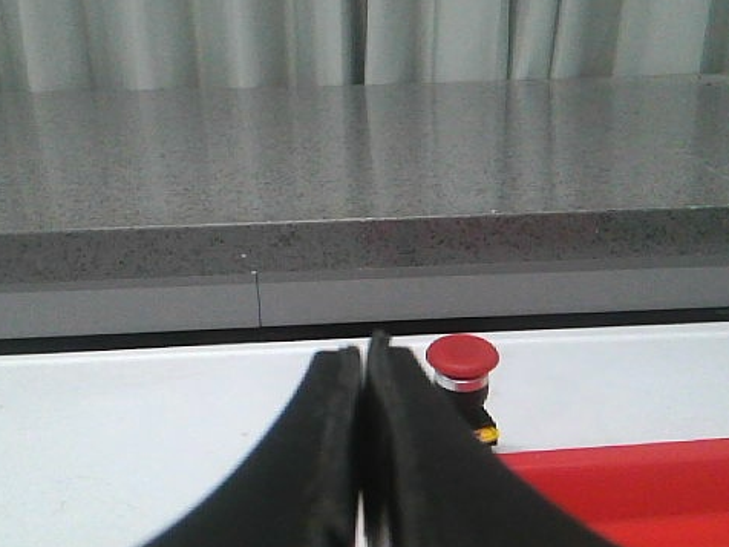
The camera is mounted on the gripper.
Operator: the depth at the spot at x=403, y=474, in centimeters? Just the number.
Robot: 8.3
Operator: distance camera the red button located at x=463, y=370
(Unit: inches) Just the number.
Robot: 15.5
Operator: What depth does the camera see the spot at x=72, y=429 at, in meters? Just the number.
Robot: 0.483
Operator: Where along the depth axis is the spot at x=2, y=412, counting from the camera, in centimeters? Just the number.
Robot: 49.9
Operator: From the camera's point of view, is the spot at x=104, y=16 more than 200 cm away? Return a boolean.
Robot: False
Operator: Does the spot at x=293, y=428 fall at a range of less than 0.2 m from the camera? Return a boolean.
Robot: True
